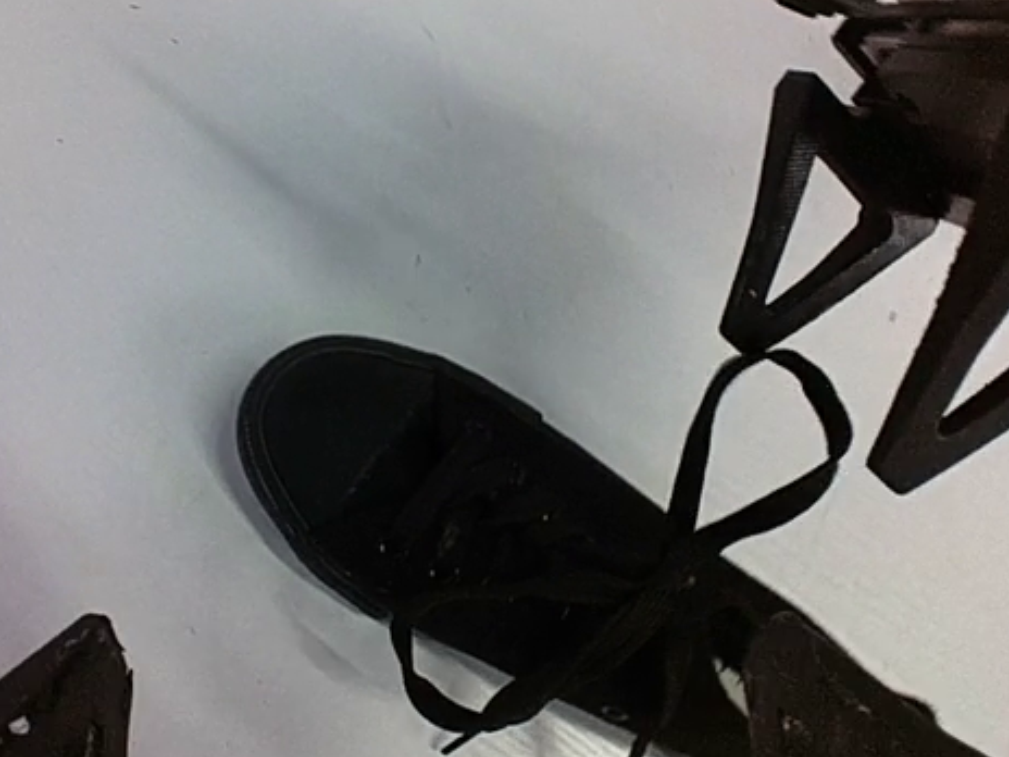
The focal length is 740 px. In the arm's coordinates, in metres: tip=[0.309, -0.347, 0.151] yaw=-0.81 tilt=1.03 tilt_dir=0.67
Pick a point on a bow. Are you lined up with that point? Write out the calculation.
Bow: at (692, 538)
Spot straight below the gripper: (379, 690)
Offset right in the picture ≈ 0.090 m
Offset up in the picture ≈ 0.040 m
Picture right, in the arm's axes = (cos(yaw), sin(yaw)) = (cos(-0.81), sin(-0.81)) = (0.689, -0.724)
Picture up, in the arm's axes = (-sin(yaw), cos(yaw)) = (0.724, 0.689)
Move = offset right × picture right + offset up × picture up = 0.090 × (0.689, -0.724) + 0.040 × (0.724, 0.689) = (0.091, -0.038) m
Goal = tip + move = (0.309, -0.347) + (0.091, -0.038) = (0.400, -0.385) m
Distance to move = √(0.091² + (-0.038)²) = 0.099 m
Lined up (within 0.02 m)? 0.099 ≥ 0.02, so no
